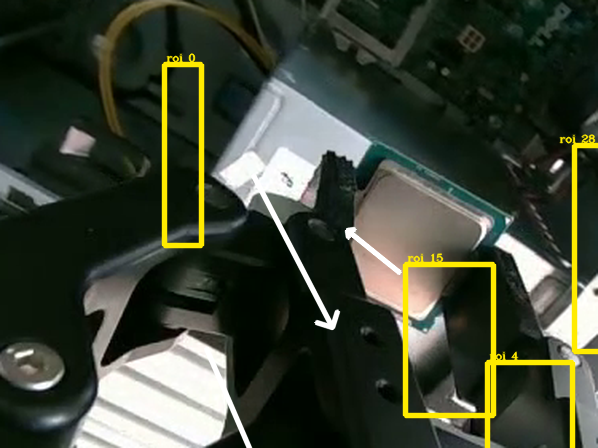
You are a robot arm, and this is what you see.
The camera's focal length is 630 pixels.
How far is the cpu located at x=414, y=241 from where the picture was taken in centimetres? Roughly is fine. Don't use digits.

Fifteen centimetres

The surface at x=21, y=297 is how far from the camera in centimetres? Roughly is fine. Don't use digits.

Eight centimetres

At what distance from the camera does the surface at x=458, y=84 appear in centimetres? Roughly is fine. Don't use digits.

Thirty-five centimetres

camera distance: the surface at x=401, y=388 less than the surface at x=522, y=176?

Yes

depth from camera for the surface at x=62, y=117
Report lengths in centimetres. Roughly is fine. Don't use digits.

Thirty-three centimetres

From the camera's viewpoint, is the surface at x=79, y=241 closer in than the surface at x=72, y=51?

Yes

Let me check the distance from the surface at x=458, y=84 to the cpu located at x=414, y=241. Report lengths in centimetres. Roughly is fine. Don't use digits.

Twenty-three centimetres

